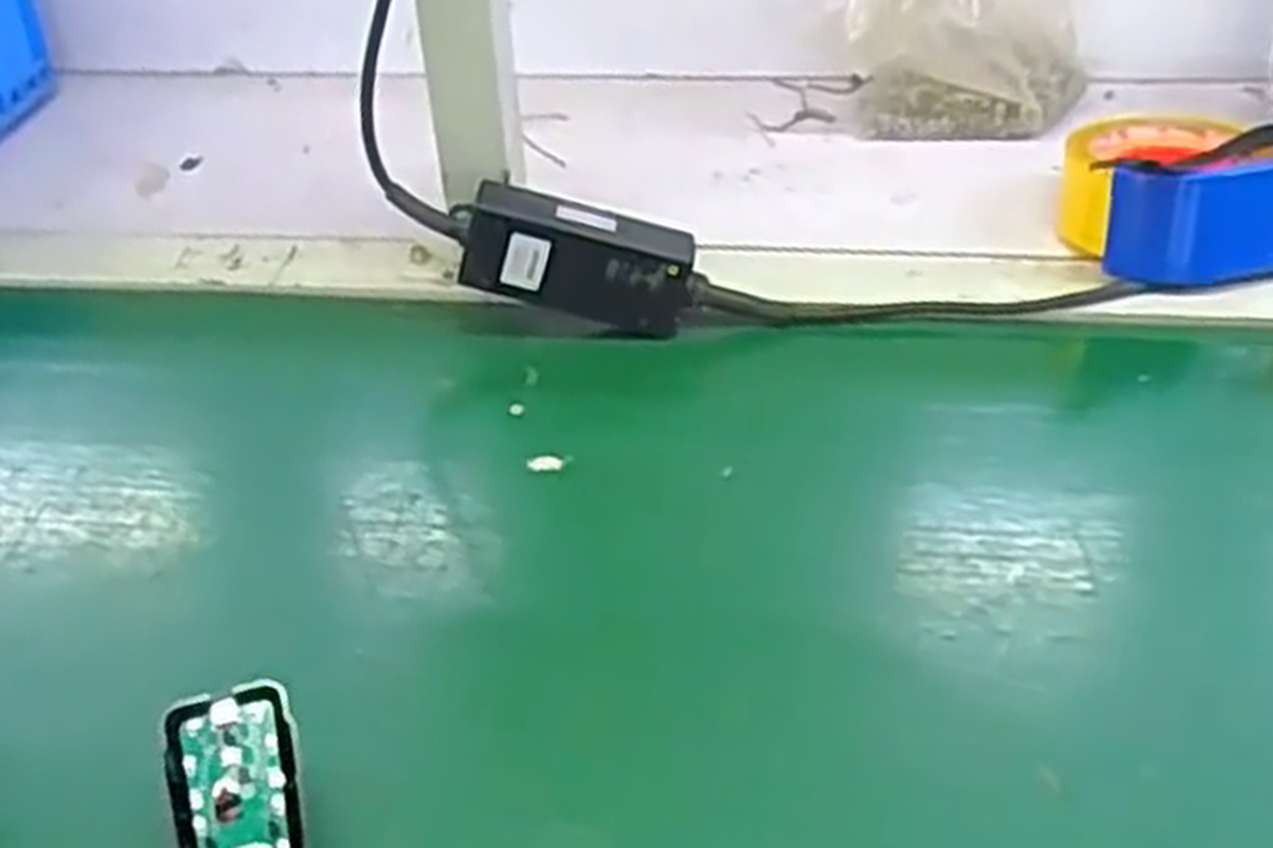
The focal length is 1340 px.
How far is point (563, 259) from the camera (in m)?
0.672
